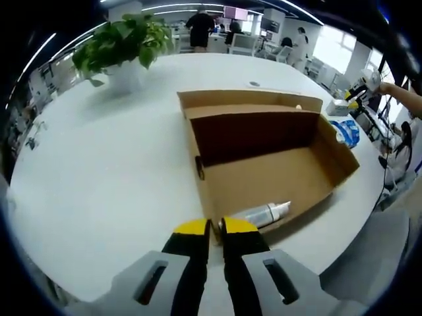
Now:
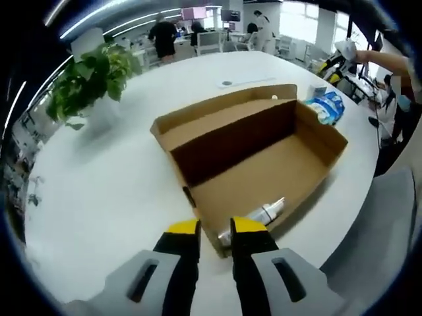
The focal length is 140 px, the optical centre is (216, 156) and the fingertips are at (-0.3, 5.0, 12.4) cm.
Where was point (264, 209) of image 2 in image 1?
[269, 208]
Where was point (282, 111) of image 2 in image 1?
[305, 120]
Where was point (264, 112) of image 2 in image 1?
[287, 114]
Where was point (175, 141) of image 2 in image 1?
[197, 113]
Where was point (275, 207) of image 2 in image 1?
[280, 209]
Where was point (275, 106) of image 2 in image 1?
[299, 113]
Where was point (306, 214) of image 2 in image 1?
[306, 225]
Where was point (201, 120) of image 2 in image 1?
[225, 106]
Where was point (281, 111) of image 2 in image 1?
[303, 119]
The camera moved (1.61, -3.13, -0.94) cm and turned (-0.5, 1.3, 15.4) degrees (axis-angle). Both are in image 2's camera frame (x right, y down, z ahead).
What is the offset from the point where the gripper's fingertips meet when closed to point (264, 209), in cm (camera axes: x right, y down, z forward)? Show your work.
In image 1: (269, 208)
Lens distortion: too large to triangulate
Depth by eye ≈ 18.7 cm
Right of the camera ≈ 7.2 cm
Down from the camera ≈ 7.9 cm
From the fingertips = (right, down, depth) - fingertips = (7.2, 7.9, 18.7) - (-0.3, 5.0, 12.4) = (7.5, 2.9, 6.3) cm
Between the fingers? no
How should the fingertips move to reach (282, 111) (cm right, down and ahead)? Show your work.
In image 1: (305, 120)
Lens distortion: too large to triangulate
Depth by eye ≈ 25.9 cm
Right of the camera ≈ 13.9 cm
Down from the camera ≈ -9.5 cm
From the fingertips = (right, down, depth) - fingertips = (13.9, -9.5, 25.9) - (-0.3, 5.0, 12.4) = (14.2, -14.5, 13.5) cm
Between the fingers? no
